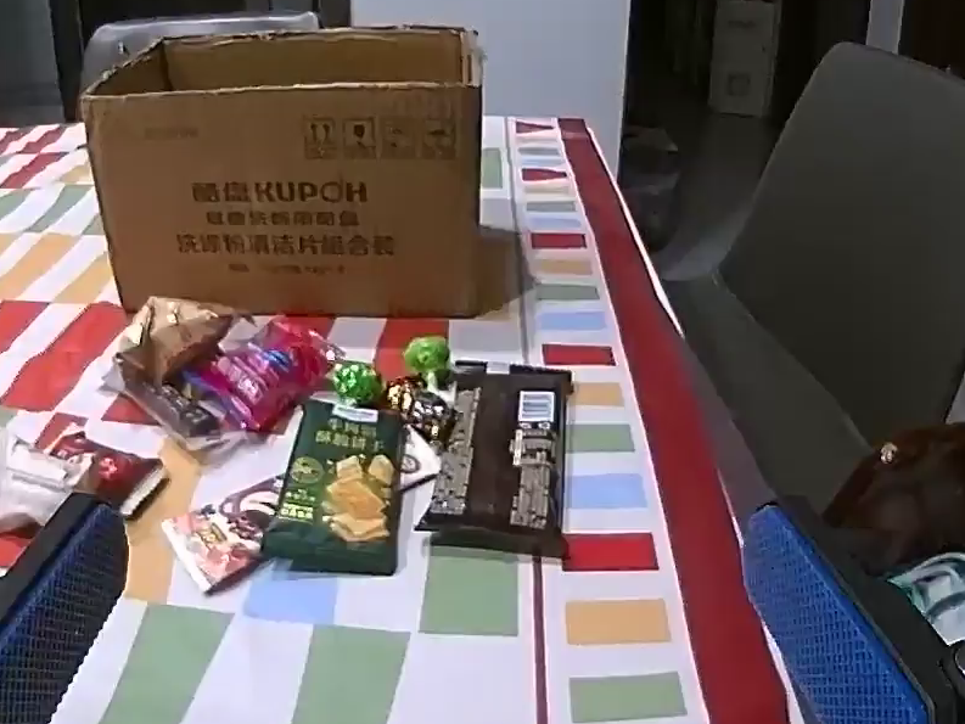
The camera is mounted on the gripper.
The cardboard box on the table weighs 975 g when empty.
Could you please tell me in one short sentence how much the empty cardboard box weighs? The empty cardboard box weighs 975 g.
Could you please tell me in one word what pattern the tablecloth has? Checked
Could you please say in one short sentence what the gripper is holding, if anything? The gripper is not holding anything.
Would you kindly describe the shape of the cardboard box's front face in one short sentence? The front face of the box is roughly rectangular.
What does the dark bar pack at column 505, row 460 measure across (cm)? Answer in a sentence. A gripper closing on the dark bar pack at column 505, row 460 needs an opening of about 5.6 cm.
